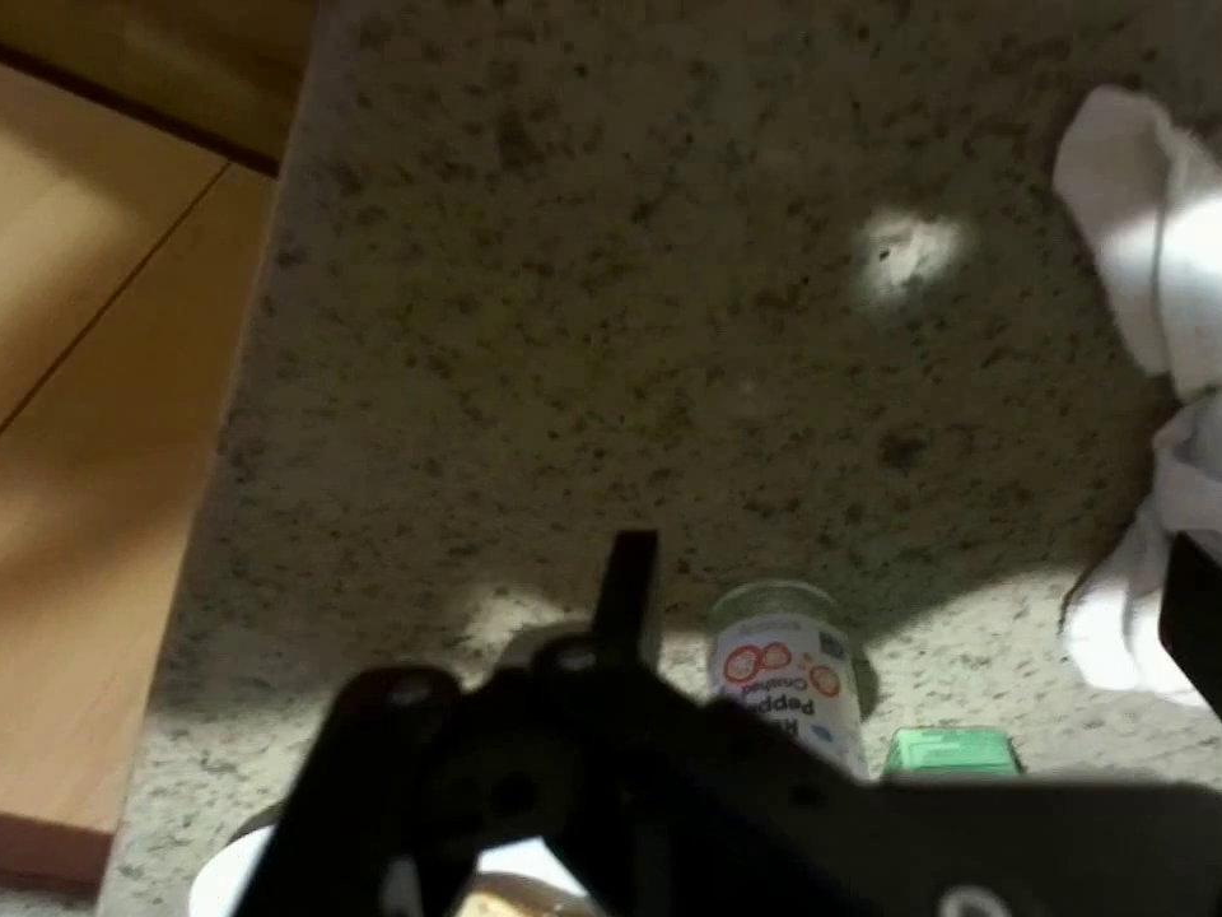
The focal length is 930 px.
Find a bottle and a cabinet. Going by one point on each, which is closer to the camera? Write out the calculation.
Bottle: pixel (791, 675), depth ≈ 26.7 cm
Cabinet: pixel (64, 422), depth ≈ 67.5 cm
Comparison: 26.7 < 67.5
Closer: bottle
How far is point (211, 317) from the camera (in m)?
0.806
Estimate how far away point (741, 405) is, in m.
0.253
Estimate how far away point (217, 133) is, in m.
0.963
